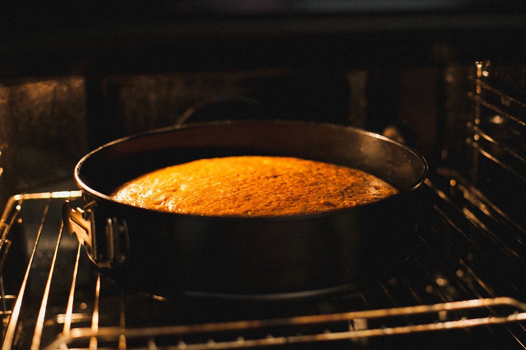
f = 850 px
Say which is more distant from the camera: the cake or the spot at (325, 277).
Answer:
the cake
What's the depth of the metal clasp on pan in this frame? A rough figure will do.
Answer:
23 inches
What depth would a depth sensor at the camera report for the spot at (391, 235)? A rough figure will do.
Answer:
22 inches
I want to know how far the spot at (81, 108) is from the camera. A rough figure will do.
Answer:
31 inches
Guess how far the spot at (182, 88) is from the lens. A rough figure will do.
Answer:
32 inches
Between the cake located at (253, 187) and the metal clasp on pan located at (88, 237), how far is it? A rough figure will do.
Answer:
5 inches
